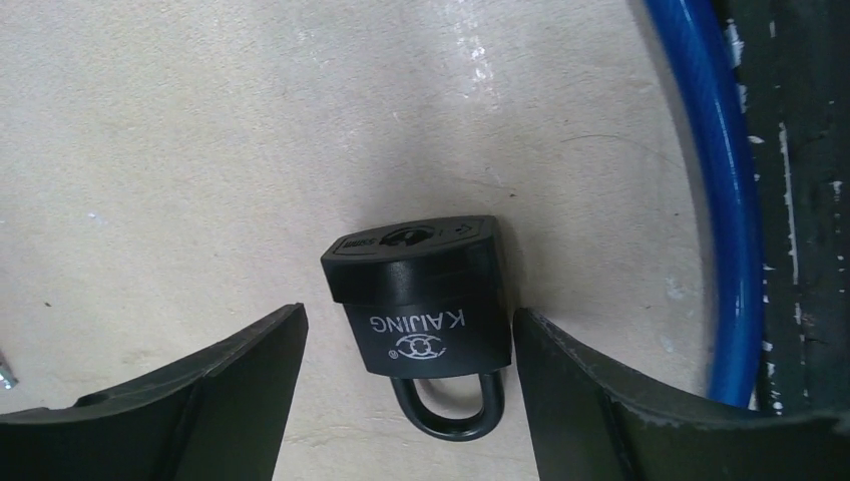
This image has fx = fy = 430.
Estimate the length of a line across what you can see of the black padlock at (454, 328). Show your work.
Real size ≈ 5.2 cm
Opposite edges: (357, 342), (508, 321)
Apparent size = √((508 - 357)² + (342 - 321)²) = 152 px
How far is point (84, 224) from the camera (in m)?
0.192
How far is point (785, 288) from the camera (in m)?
0.128
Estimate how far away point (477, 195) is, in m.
0.144
